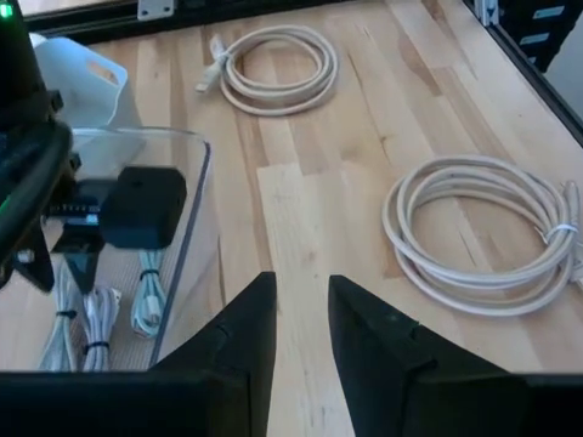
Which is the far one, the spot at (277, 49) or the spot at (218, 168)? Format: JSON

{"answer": "spot at (277, 49)"}

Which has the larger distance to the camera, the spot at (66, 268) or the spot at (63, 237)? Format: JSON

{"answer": "spot at (66, 268)"}

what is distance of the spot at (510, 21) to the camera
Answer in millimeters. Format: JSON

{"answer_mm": 717}

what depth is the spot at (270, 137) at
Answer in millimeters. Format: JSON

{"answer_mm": 426}

